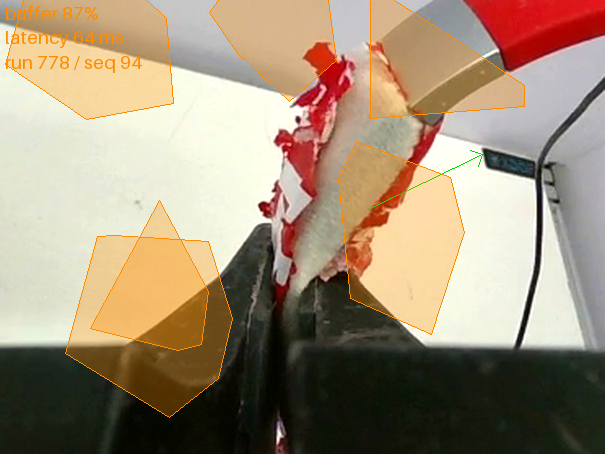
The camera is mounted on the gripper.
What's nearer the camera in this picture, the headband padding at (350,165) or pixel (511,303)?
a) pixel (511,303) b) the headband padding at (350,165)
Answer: b
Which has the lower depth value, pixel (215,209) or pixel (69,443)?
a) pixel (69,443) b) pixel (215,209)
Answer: a
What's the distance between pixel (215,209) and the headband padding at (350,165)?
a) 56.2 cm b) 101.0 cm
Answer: a
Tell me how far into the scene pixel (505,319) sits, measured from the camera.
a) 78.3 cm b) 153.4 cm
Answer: a
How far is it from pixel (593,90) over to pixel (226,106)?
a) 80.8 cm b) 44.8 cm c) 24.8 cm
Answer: b
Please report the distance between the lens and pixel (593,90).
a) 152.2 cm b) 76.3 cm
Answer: b
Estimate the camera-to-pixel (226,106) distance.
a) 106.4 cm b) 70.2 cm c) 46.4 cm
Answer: b
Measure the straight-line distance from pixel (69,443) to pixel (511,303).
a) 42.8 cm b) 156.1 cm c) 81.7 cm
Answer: c
